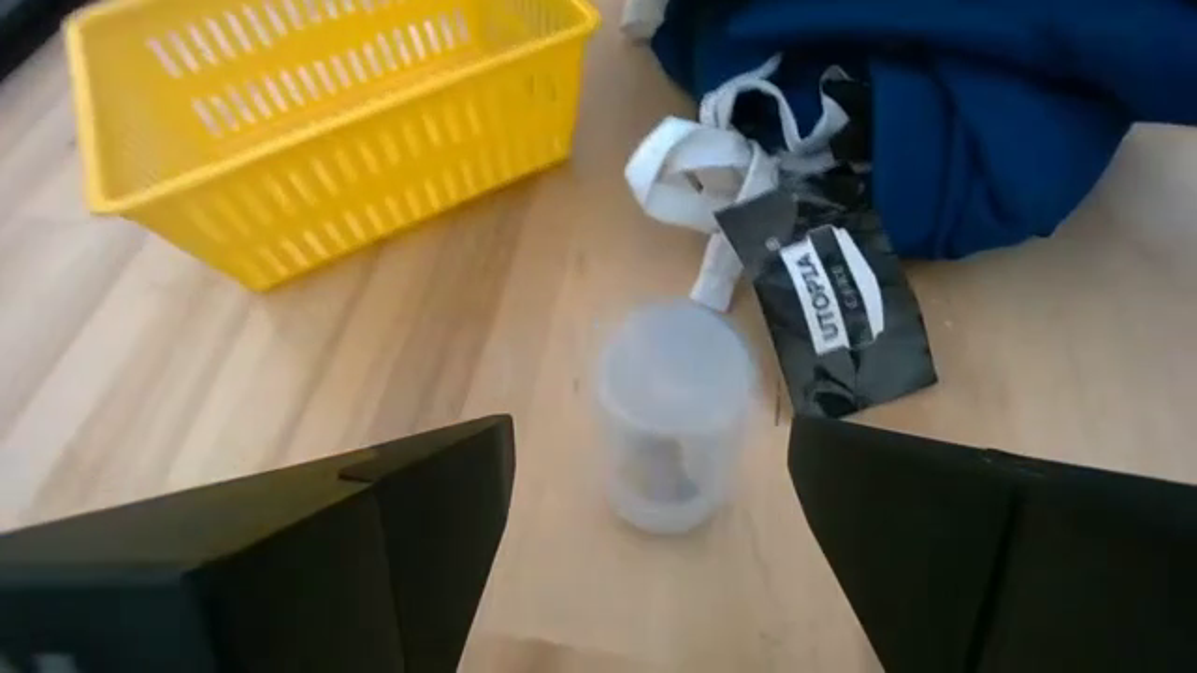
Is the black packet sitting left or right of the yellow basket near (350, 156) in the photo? right
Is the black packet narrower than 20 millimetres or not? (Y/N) N
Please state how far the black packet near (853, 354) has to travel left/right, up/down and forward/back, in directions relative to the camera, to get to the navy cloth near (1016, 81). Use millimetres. right by 42 millimetres; up by 74 millimetres; back by 7 millimetres
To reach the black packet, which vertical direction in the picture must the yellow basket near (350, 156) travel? down
